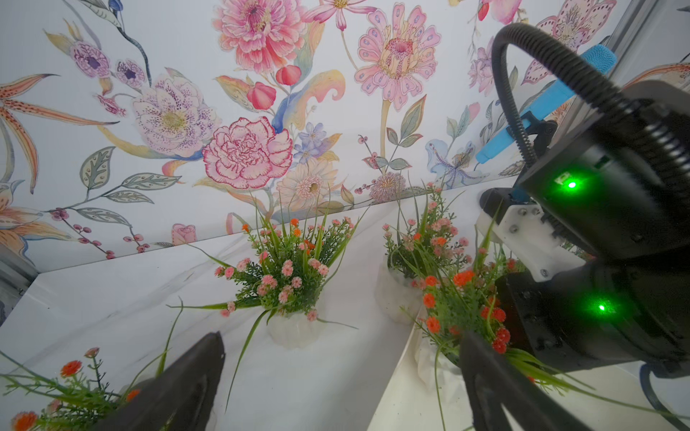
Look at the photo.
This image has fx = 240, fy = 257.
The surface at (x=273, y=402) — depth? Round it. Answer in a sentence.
The surface at (x=273, y=402) has a depth from the camera of 30 cm.
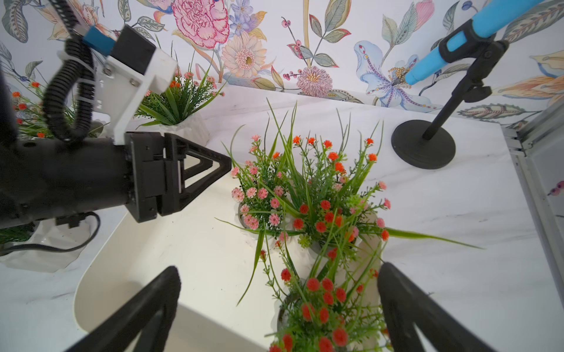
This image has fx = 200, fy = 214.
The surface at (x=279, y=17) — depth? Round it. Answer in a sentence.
The surface at (x=279, y=17) has a depth from the camera of 41 cm.
